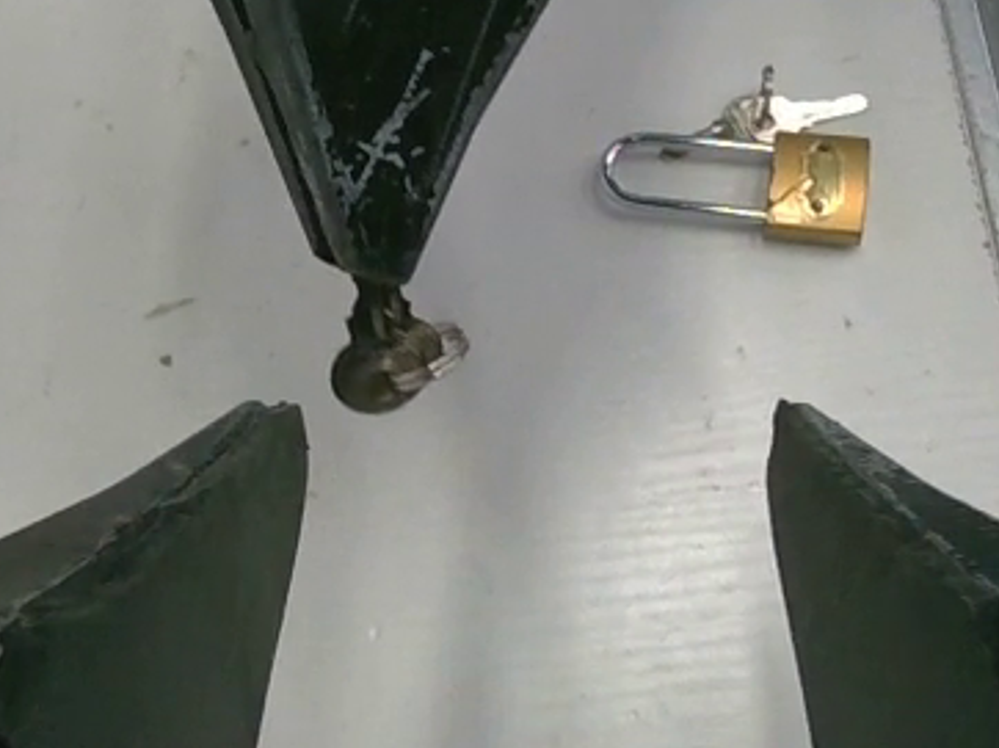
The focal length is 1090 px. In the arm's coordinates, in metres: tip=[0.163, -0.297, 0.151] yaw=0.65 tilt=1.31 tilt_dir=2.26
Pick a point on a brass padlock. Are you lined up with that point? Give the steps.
Brass padlock: pixel (821, 172)
Going straight down, the gripper lands at: (620, 593)
Error right in the image ≈ 0.057 m
Error up in the image ≈ 0.107 m
Image right, in the arm's axes = (cos(yaw), sin(yaw)) = (cos(0.65), sin(0.65)) = (0.796, 0.605)
Image up, in the arm's axes = (-sin(yaw), cos(yaw)) = (-0.605, 0.796)
Move = error right × image right + error up × image up = 0.057 × (0.796, 0.605) + 0.107 × (-0.605, 0.796) = (-0.019, 0.120) m
Goal = tip + move = (0.163, -0.297) + (-0.019, 0.120) = (0.144, -0.177) m
Distance to move = √((-0.019)² + 0.120²) = 0.121 m
Lined up (within 0.02 m)? 0.121 ≥ 0.02, so no
